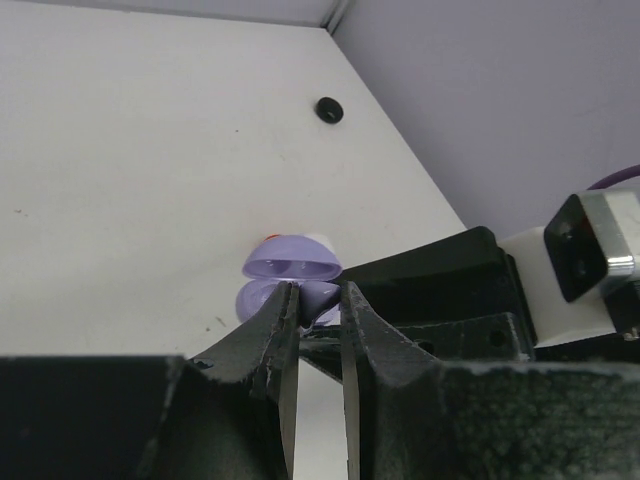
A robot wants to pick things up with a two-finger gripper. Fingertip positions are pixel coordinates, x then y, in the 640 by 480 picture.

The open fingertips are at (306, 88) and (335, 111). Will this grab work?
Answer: No

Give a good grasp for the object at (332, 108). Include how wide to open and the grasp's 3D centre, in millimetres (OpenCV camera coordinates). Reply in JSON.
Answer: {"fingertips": [[313, 99], [344, 124]], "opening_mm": 67, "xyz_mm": [15, -224, 665]}

